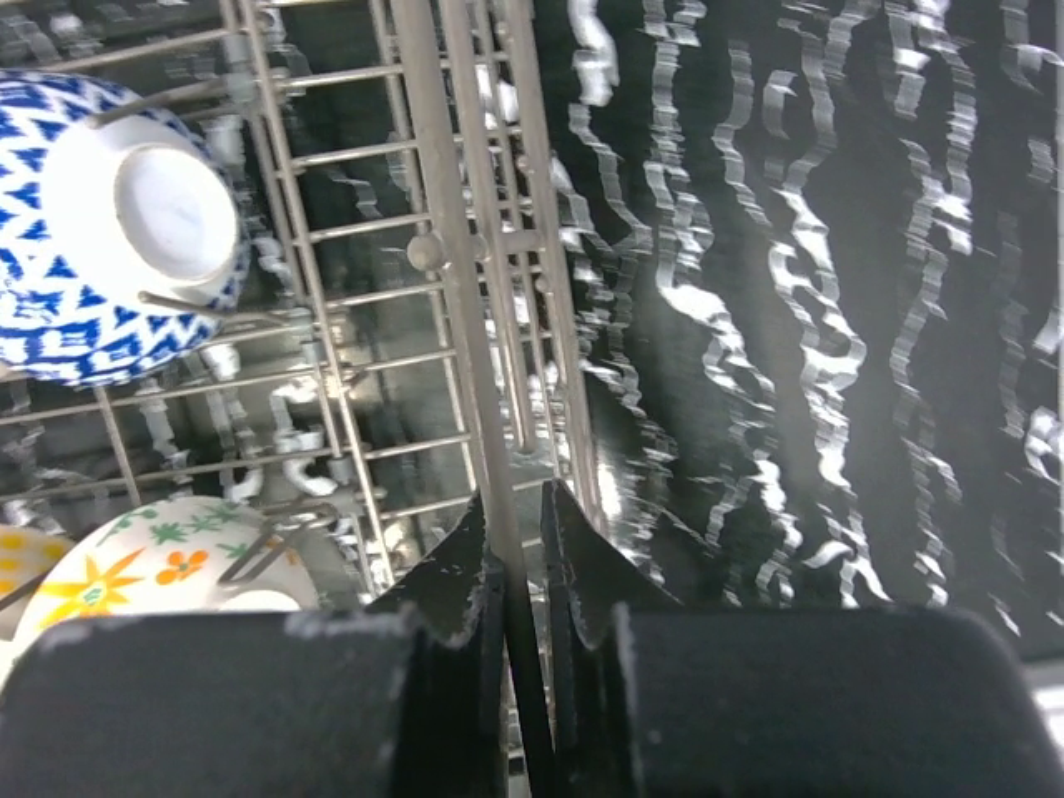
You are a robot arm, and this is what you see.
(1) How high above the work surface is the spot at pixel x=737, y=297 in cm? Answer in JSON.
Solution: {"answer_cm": 0.0}
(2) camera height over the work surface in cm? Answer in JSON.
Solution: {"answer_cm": 32.7}
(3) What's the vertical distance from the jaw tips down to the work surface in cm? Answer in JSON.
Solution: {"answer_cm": 18.9}
